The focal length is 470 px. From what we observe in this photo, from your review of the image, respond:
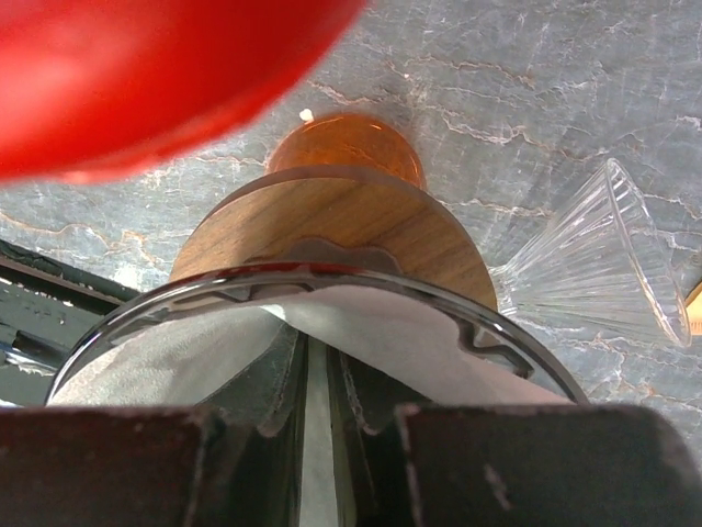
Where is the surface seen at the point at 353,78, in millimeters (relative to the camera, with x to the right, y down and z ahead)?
(1, -94, 240)

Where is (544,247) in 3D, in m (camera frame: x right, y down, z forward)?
(0.113, -0.009, 0.284)

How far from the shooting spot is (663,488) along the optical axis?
32 mm

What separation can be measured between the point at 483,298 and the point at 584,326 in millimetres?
215

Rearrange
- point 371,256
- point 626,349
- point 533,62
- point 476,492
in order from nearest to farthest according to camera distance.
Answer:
point 476,492
point 371,256
point 533,62
point 626,349

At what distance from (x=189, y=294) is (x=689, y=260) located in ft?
1.002

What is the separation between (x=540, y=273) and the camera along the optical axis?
29.3cm

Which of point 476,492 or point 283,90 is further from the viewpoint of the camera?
point 283,90

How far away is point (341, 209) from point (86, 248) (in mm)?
235

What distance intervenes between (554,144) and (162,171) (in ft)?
0.706

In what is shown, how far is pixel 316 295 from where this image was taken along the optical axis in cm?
8.7

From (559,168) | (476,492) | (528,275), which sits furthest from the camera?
(528,275)

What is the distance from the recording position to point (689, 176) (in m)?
0.263

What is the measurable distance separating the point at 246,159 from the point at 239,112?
26 millimetres

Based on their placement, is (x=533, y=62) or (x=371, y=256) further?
(x=533, y=62)

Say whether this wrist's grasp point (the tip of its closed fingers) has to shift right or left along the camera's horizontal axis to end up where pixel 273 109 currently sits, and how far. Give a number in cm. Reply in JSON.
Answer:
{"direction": "left", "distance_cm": 3.0}

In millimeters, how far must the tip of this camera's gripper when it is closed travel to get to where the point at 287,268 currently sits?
68

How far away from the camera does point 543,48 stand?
9.16 inches

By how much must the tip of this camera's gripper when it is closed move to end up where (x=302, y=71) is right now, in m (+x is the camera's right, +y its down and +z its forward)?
(-0.014, -0.115, 0.090)

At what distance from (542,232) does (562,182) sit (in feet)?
0.099

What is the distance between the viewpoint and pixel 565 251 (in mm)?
285

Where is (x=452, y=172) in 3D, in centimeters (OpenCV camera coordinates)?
(5.5, -5.0, 26.3)

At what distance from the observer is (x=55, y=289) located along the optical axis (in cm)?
30.7

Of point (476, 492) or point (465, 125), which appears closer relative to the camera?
point (476, 492)

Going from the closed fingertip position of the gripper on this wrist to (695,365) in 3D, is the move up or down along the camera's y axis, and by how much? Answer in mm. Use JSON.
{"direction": "down", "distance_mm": 49}

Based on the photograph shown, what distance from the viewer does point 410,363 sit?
0.094 m

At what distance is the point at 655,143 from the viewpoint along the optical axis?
0.835ft
